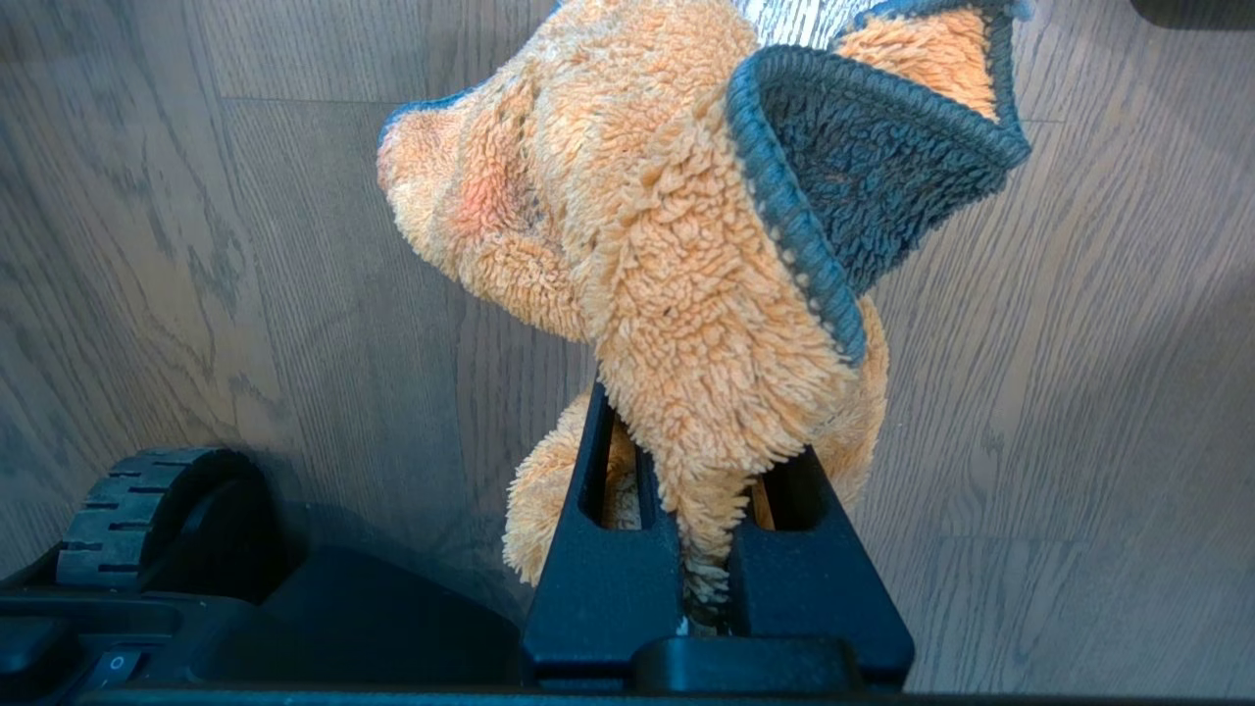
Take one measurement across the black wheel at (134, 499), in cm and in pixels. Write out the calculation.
Actual span: about 6.2 cm
Edge pixels: (109, 471), (172, 543)
Apparent span = sqrt((172 - 109)^2 + (543 - 471)^2) = 96 px
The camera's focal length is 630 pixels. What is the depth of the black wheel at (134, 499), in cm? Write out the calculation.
Distance = focal length * actual span / apparent span = 630 * 6.2 / 96 = 40.7 cm
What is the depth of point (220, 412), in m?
0.471
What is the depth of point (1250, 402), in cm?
40.9
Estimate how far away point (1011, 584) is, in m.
0.483
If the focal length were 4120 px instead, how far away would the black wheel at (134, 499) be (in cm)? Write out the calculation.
Distance = focal length * actual span / apparent span = 4120 * 6.2 / 96 = 266.1 cm
